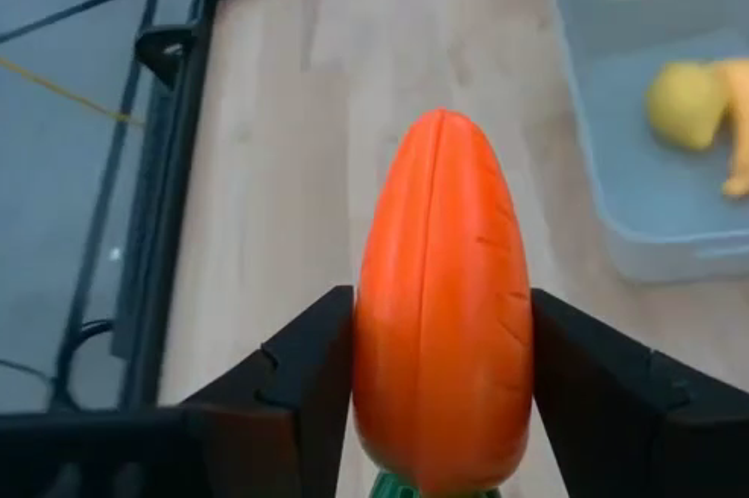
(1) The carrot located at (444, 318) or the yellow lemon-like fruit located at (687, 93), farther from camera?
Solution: the yellow lemon-like fruit
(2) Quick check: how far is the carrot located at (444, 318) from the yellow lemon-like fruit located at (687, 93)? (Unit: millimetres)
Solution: roughly 279 mm
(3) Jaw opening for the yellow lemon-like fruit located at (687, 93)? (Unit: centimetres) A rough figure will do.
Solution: roughly 4 cm
